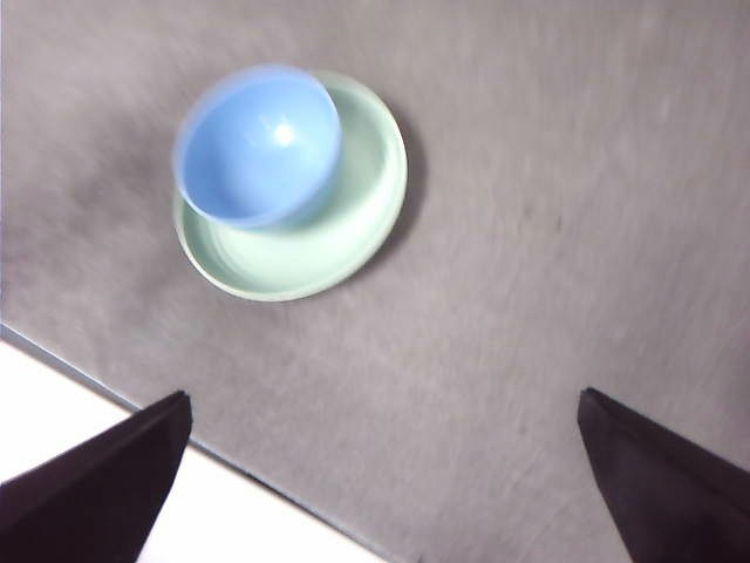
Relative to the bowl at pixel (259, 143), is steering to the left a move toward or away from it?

toward

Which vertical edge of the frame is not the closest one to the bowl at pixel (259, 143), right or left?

right

